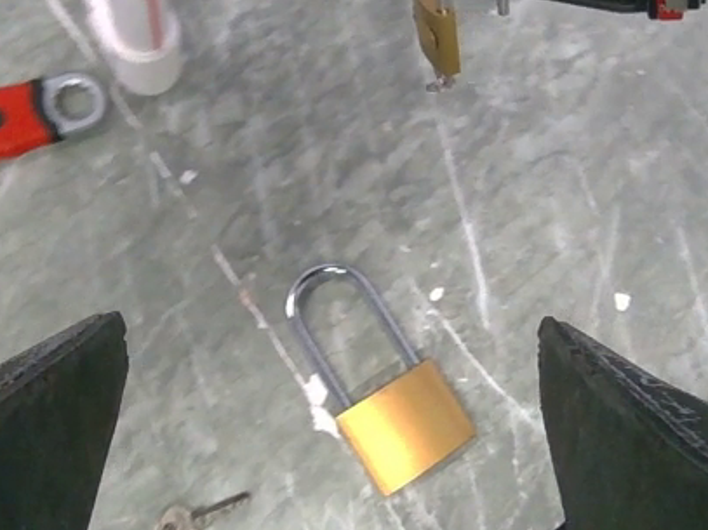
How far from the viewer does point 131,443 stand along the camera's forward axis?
358 mm

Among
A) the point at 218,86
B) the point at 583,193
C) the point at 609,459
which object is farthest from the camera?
the point at 583,193

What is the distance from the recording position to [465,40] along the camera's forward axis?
428mm

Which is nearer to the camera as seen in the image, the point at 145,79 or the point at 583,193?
the point at 145,79

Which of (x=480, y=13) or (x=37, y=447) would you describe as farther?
(x=480, y=13)

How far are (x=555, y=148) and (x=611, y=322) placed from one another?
0.102 meters

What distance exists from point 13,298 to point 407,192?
0.205m

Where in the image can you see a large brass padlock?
[400,417]

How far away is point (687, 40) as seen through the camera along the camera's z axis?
0.455 m

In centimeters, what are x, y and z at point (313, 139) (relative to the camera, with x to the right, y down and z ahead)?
(-2.1, -6.7, 40.2)

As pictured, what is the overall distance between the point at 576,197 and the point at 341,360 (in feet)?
0.534

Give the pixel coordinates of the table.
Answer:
(322, 136)

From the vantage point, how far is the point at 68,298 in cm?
36.5

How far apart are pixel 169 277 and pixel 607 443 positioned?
298 millimetres

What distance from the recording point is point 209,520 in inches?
14.07

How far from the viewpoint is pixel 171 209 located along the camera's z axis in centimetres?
38.2

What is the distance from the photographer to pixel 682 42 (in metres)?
0.455

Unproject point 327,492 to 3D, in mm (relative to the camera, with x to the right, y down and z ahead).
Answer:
(-13, 111, 370)

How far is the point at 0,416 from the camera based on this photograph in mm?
98
